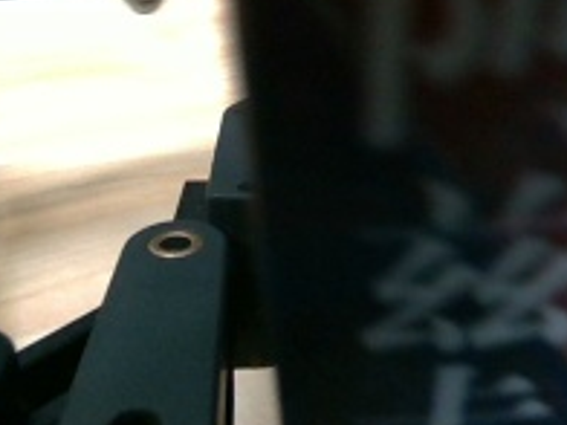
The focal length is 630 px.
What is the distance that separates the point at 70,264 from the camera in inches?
7.10

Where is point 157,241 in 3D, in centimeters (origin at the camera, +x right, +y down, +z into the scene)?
(-1.6, 0.4, 8.0)

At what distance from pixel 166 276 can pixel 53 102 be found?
0.182 m

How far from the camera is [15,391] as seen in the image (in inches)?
2.56

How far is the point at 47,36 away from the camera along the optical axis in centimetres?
26.4

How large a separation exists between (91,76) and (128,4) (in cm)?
5.8

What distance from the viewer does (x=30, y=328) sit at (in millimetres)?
165

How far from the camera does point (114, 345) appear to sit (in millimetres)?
62

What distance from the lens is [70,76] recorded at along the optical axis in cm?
24.6

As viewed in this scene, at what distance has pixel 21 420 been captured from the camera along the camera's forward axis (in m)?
0.067

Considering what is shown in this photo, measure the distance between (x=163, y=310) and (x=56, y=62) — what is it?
0.212m

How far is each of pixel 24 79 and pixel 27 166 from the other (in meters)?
0.053

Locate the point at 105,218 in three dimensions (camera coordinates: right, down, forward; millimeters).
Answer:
(-54, 1, 194)

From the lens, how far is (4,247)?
0.600 feet

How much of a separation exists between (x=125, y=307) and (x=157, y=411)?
0.052ft

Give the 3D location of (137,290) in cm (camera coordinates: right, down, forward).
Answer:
(-1.6, 0.8, 7.0)

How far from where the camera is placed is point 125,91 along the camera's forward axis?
0.241 m

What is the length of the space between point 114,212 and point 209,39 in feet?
0.366
